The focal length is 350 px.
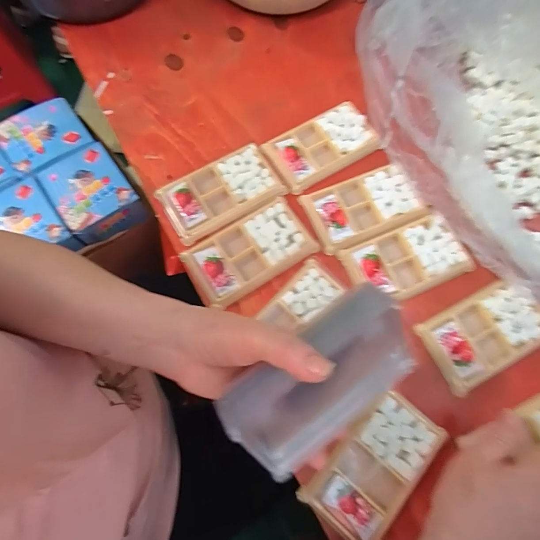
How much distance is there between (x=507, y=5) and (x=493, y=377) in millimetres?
448

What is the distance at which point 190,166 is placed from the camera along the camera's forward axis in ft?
1.415

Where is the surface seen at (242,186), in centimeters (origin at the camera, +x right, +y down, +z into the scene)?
(-3.3, -9.9, 41.2)

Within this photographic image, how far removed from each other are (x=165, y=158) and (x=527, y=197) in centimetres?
44.6

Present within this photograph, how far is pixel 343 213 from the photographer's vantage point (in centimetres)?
41.0

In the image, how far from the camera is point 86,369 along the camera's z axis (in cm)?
31.3

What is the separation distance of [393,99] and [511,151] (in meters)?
0.177

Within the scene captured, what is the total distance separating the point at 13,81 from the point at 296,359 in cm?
129.9

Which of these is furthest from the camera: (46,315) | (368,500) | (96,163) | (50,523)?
(96,163)

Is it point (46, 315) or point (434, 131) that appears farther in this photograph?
point (434, 131)

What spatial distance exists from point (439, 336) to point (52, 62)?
5.167ft

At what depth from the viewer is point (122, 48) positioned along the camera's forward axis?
49.6 centimetres

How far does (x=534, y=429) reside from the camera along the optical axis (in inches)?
13.57

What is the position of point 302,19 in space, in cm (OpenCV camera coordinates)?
(4.7, -36.1, 50.2)

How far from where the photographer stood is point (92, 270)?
300mm

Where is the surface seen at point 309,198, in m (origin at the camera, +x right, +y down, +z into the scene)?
(0.047, -0.085, 0.413)

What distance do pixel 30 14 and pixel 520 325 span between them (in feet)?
5.783

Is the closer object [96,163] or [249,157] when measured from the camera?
[249,157]

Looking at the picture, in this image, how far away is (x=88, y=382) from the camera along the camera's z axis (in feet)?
0.995

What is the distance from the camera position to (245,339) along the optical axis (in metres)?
0.239

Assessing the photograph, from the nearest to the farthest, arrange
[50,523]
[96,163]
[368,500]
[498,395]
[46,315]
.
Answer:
[50,523], [46,315], [368,500], [498,395], [96,163]

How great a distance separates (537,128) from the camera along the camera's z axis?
435mm

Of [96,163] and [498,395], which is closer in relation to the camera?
[498,395]
